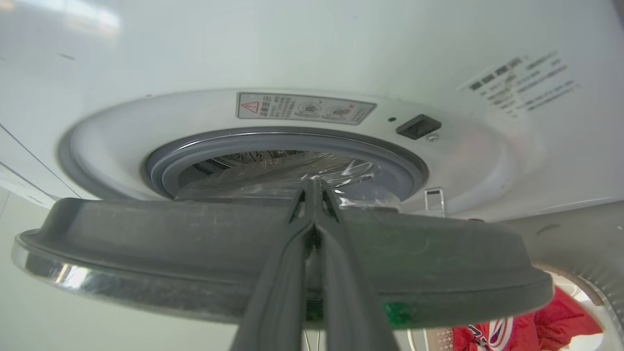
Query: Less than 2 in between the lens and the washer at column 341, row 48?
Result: no
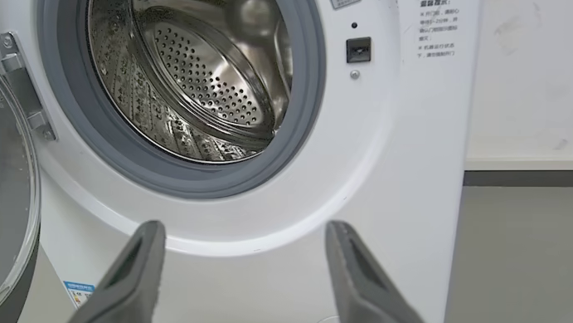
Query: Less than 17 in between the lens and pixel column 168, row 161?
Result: no
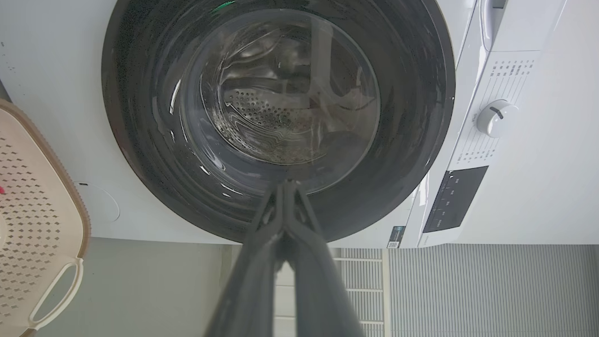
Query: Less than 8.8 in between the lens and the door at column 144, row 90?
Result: no
